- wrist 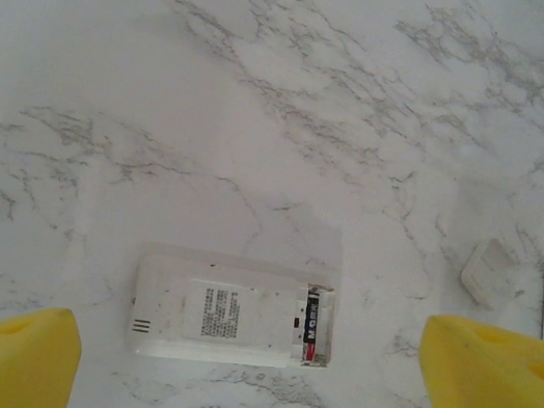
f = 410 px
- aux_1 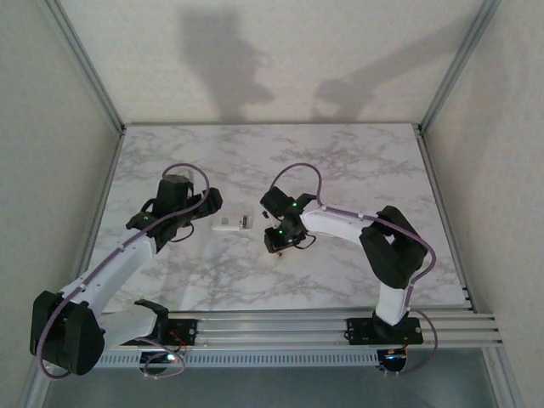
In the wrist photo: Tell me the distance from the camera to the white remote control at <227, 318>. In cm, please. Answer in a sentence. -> The camera is 22.6cm from the white remote control at <227, 318>.
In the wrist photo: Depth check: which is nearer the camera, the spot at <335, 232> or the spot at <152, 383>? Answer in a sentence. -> I'd say the spot at <152, 383>.
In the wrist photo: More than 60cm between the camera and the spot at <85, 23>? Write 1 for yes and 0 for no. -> 0
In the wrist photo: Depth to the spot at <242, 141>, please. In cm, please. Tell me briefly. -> Approximately 27.5cm.
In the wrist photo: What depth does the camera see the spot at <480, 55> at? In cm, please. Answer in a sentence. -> The spot at <480, 55> sits about 41.9cm away.
